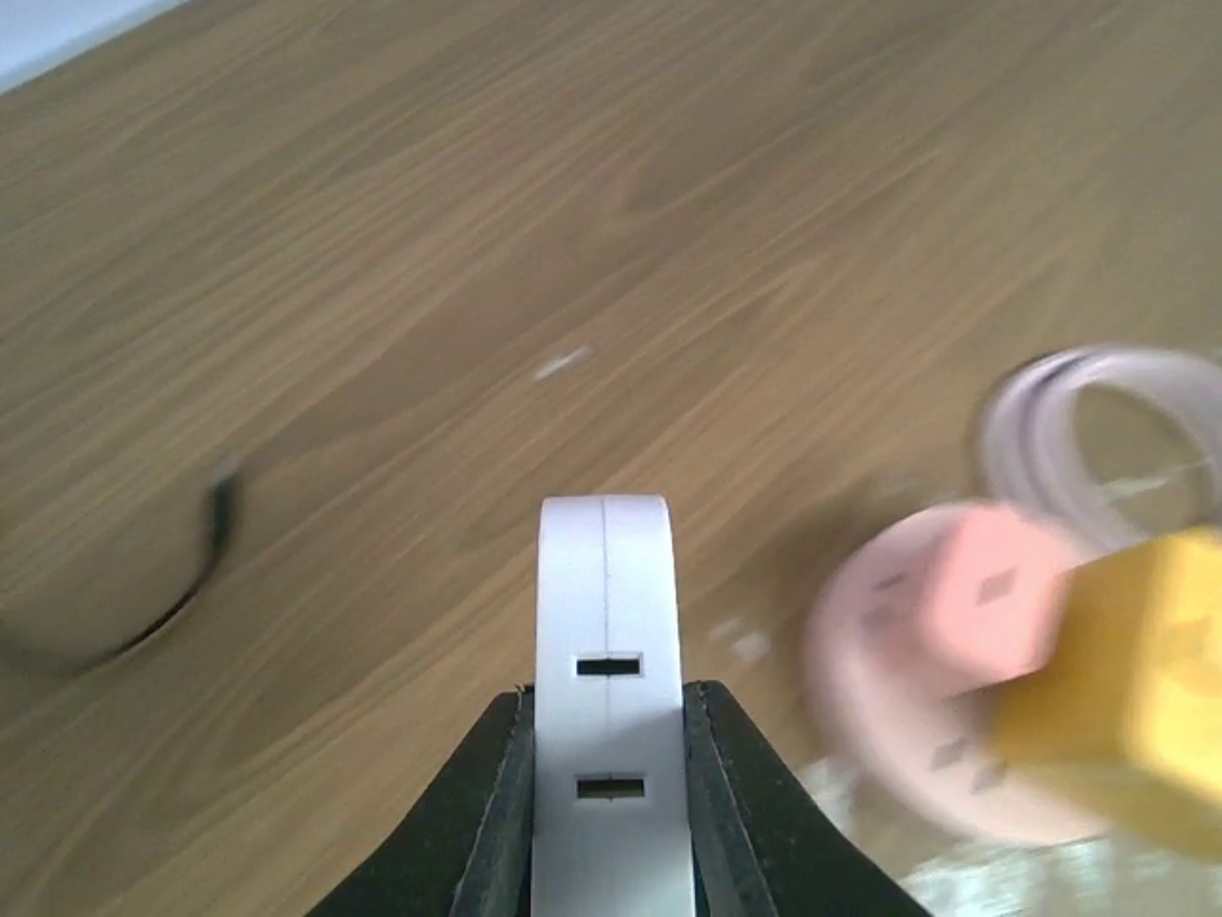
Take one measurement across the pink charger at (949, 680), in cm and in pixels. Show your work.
True span ≈ 9.2 cm
Edge pixels: (933, 508), (963, 831)
Span in the image = √((963 − 933)² + (831 − 508)²) = 324 px
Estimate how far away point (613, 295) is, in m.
0.30
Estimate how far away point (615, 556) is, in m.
0.09
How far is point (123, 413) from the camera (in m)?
0.27
